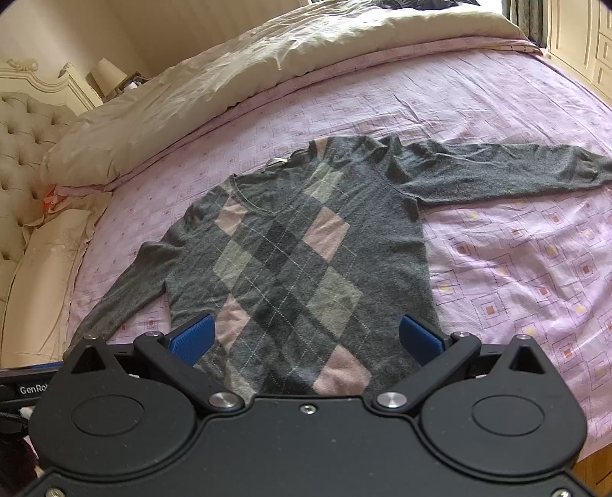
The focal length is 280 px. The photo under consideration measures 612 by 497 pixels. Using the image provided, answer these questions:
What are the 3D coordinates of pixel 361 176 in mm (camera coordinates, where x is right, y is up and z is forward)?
(78, 114, 427)

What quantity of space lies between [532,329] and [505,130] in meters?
0.35

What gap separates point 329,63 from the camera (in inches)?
24.97

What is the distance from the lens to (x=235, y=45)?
35.32 inches

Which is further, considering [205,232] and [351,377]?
[205,232]

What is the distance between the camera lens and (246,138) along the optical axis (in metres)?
0.62

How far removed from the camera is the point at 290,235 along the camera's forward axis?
41.5cm

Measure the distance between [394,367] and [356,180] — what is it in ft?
0.91

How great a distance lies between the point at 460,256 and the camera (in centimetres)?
31.9

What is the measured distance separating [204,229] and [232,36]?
191.5 cm

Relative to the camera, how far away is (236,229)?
0.46 meters

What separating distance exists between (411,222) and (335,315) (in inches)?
6.19

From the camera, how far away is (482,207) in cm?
33.9

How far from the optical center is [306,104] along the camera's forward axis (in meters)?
0.61

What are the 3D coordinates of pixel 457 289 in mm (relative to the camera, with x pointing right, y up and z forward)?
(173, -45, 302)

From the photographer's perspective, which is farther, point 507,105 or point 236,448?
point 507,105

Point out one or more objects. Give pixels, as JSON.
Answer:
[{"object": "tufted headboard", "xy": [22, 127]}]

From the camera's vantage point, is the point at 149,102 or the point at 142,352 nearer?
the point at 142,352
